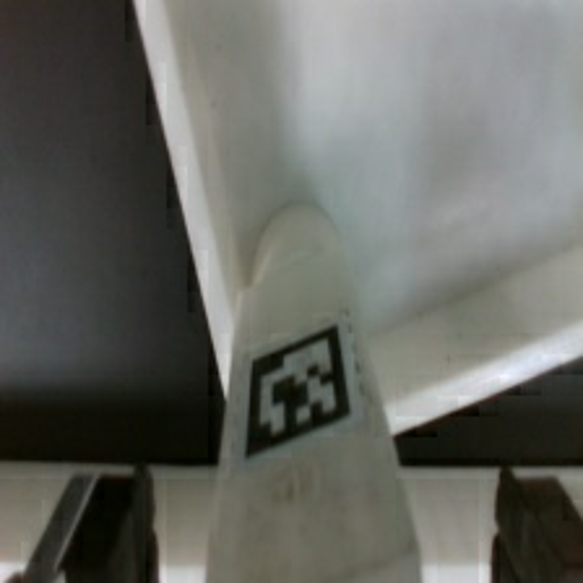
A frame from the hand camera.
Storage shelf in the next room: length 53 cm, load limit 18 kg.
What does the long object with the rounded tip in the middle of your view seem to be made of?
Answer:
It looks like it is made of smooth, pale plastic.
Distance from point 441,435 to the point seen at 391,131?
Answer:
About 7.5 cm.
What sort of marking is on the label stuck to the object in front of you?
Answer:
It has a blocky black-and-white pattern inside a black square border, like a fiducial marker.
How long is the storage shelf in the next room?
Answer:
53 cm
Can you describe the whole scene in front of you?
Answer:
A pale, elongated object with a rounded tip and a square black-and-white marker reaches up from the bottom of the view, over or against a white tray-like surface with raised edges. Dark areas lie beyond the white surface, with a pale strip running along the bottom. Dark gripper fingers show at the two lower corners.
